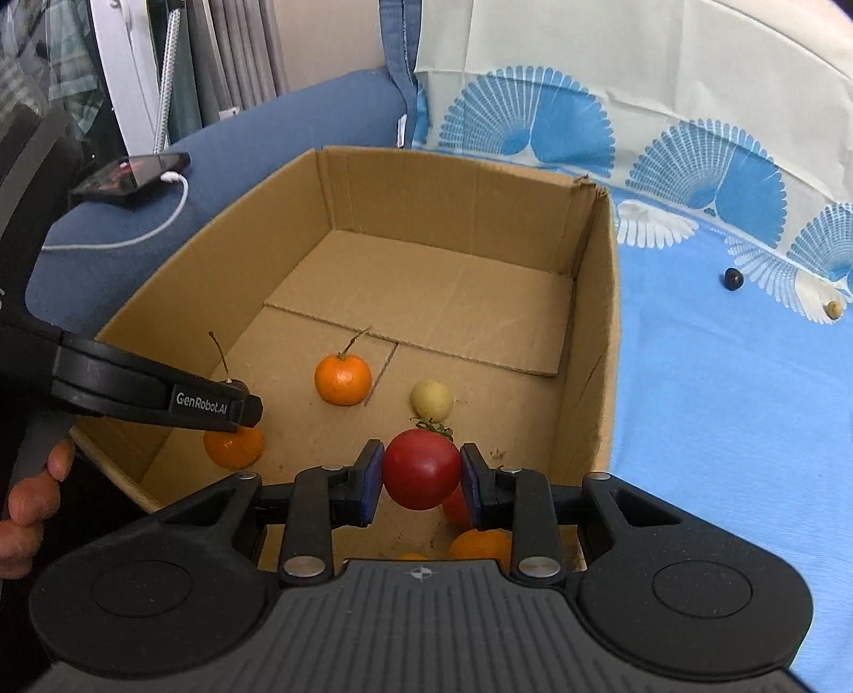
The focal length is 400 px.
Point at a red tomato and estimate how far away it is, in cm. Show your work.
Position in the image: (421, 465)
Endpoints: (410, 509), (432, 432)
Size in pixels = √((432 − 410)² + (509 − 432)²) = 80 px
Physical size ≈ 2.8 cm
Distance = focal length × physical size / size in pixels = 400 × 2.8 / 80 = 14.0 cm
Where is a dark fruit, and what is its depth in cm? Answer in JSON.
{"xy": [733, 280], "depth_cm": 37.2}
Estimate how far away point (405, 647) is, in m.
0.04
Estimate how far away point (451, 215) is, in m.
0.36
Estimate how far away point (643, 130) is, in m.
0.43
